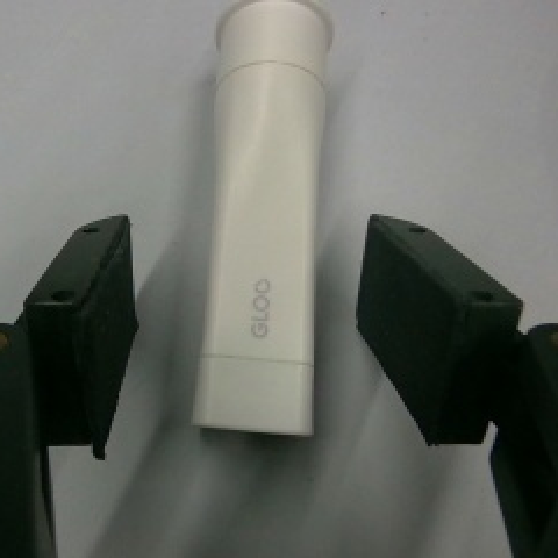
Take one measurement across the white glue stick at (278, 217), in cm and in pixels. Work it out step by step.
True size ≈ 1.9 cm
Edge pixels: (214, 214), (314, 219)
Size in the image = √((314 - 214)² + (219 - 214)²) = 100 px
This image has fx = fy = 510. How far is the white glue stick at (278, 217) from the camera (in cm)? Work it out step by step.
Depth = focal length · true size / size in the image = 510 · 1.9 / 100 = 9.7 cm
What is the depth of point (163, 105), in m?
0.126
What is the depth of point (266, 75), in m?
0.100
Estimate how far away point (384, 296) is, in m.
0.085
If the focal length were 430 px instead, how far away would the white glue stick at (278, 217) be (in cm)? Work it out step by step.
Depth = focal length · true size / size in the image = 430 · 1.9 / 100 = 8.2 cm
